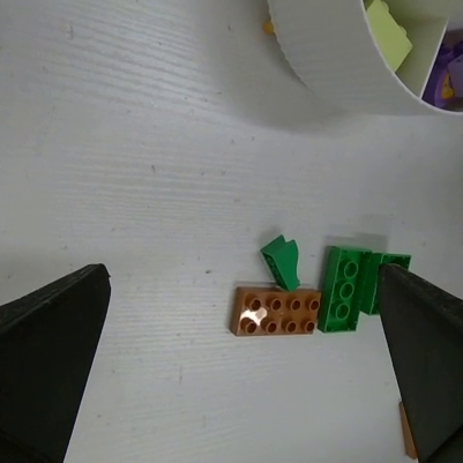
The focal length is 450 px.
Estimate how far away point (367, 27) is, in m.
0.20
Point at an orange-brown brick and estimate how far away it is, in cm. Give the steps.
Position in the image: (262, 311)
Edge pixels: (275, 290), (275, 335)
Size in the image = 335 - 290 = 45 px
Physical size ≈ 3.1 cm
Distance = focal length · physical size / size in the image = 450 · 3.1 / 45 = 31.0 cm
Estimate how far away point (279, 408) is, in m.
0.34
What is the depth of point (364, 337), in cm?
36.6
